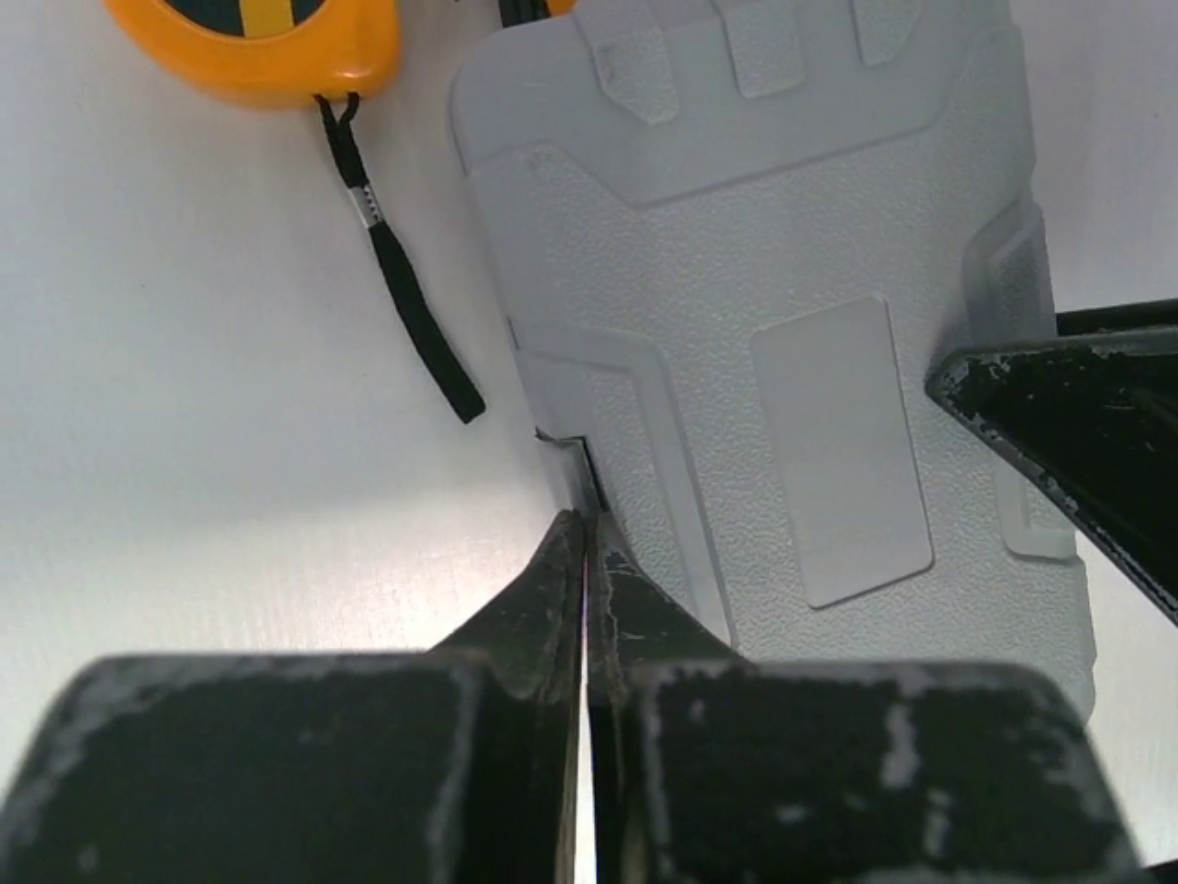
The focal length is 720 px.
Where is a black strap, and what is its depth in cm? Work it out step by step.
Pixel: (451, 378)
Endpoints: (340, 114), (467, 422)
Apparent span = sqrt((467 - 340)^2 + (422 - 114)^2) = 333 px
Physical span ≈ 7.7 cm
Depth = focal length * physical span / apparent span = 720 * 7.7 / 333 = 16.6 cm
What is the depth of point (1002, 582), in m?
0.17
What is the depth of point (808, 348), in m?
0.15
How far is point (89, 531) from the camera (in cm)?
17.2
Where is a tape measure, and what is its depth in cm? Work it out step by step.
Pixel: (264, 54)
Endpoints: (146, 53), (398, 53)
Apparent span = 398 - 146 = 252 px
Physical span ≈ 4.9 cm
Depth = focal length * physical span / apparent span = 720 * 4.9 / 252 = 14.0 cm
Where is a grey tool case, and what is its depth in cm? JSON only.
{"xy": [755, 207], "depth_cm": 14.0}
